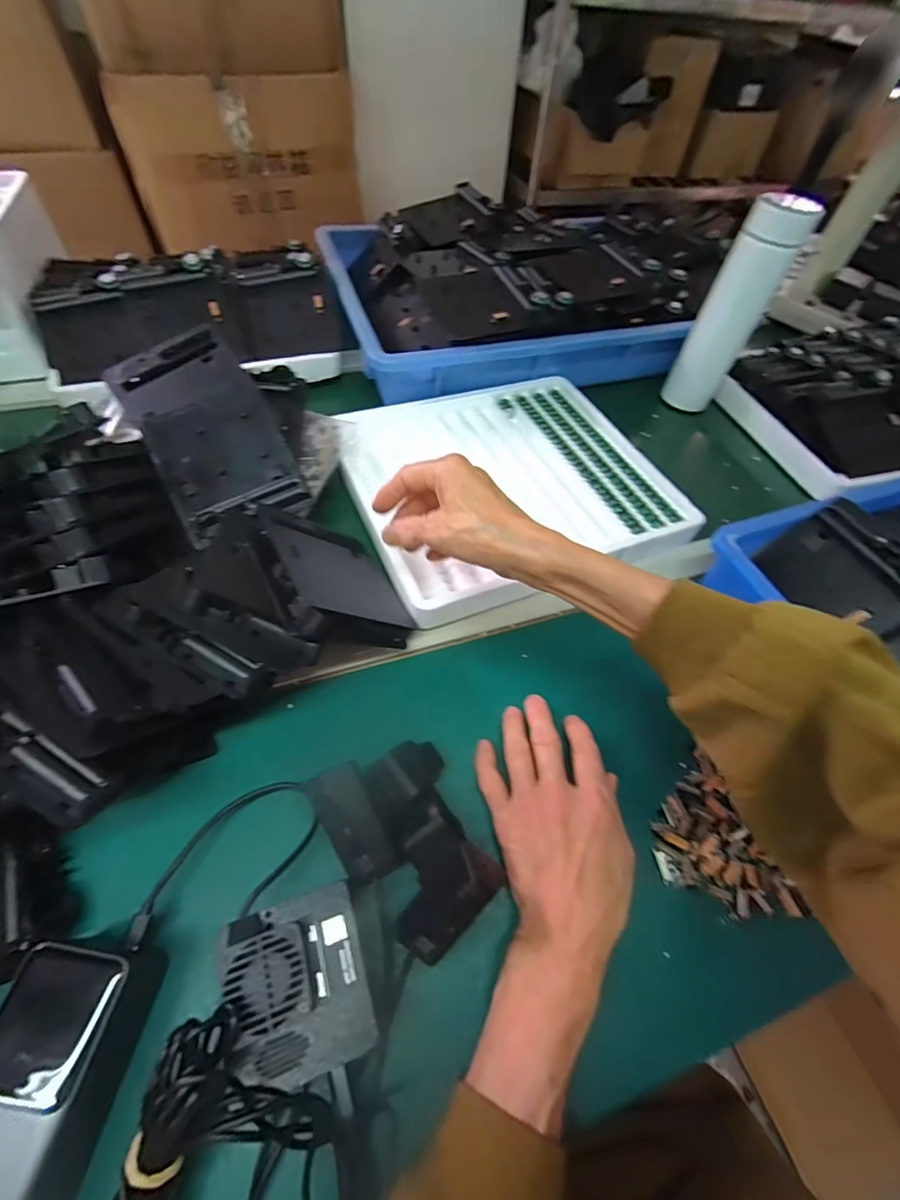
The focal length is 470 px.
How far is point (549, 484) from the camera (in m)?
0.491
